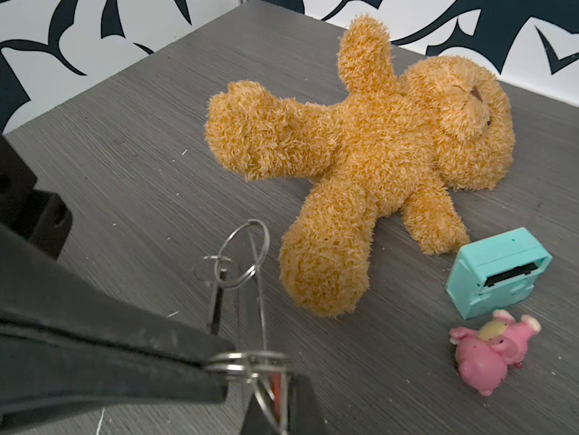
1. In three-dimensional space, how far apart are the surface at (231, 210) and the surface at (536, 195) in inches?
13
2. how far away is the surface at (231, 210) from the camera in this shot
I need it in inches.
16
3. Would the surface at (194, 299) be farther from the viewpoint than the surface at (221, 151)?
Yes.
4. Tell me the distance from the viewpoint to the surface at (536, 195). I need it in inches.
16
5. please estimate depth for the surface at (576, 171)
I need it in inches.
16
6. Which is nearer to the camera, would you say: the surface at (449, 344) or the surface at (115, 384)?
surface at (115, 384)
7. What's the 3D distance the surface at (194, 299) to the surface at (115, 384) in inches?
11
